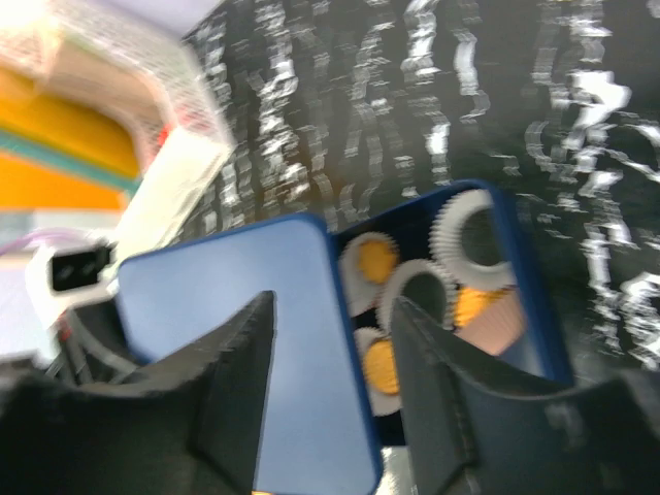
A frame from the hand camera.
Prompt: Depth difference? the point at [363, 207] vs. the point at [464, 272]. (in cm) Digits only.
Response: 9.8

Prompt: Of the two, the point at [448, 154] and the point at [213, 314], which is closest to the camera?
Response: point at [213, 314]

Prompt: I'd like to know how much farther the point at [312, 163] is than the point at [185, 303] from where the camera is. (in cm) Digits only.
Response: 19.0

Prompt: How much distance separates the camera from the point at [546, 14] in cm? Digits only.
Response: 31.3

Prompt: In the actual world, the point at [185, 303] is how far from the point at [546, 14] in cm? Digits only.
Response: 35.1

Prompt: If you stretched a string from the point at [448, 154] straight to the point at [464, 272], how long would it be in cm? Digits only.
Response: 11.1

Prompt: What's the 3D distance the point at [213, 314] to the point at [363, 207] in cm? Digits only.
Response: 20.4

